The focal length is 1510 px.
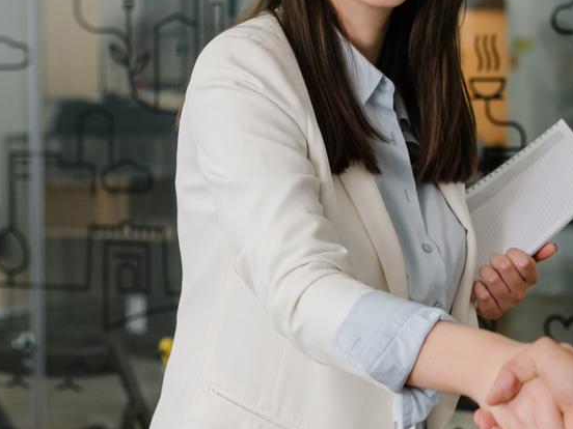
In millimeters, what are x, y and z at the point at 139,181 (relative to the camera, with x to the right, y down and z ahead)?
(-333, -76, 3505)

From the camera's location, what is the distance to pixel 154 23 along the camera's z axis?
3.44 m

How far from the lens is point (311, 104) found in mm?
1778

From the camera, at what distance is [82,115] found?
354 cm

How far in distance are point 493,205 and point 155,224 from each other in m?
1.60

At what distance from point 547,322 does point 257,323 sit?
1.50 m

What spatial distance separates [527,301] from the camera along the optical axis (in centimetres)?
318

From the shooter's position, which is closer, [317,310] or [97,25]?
[317,310]

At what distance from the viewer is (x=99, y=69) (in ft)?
11.5

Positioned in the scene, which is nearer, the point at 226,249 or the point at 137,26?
the point at 226,249

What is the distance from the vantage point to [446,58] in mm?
1991

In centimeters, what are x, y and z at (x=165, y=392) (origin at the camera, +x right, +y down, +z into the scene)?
(-15, 22, 189)

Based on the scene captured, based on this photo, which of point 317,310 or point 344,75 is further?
point 344,75

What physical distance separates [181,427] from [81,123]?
72.2 inches

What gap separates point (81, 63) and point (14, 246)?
18.8 inches

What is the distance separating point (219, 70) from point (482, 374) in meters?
0.49

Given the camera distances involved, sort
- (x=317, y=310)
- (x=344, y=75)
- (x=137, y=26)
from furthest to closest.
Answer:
1. (x=137, y=26)
2. (x=344, y=75)
3. (x=317, y=310)

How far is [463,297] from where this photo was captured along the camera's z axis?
1901mm

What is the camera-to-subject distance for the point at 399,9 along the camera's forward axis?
1.98 meters

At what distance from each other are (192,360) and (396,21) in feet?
1.73

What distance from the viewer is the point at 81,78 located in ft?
11.6

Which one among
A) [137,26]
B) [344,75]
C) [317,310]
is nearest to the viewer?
[317,310]

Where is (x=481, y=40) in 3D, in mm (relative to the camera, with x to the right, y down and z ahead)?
(406, -362, 3124)
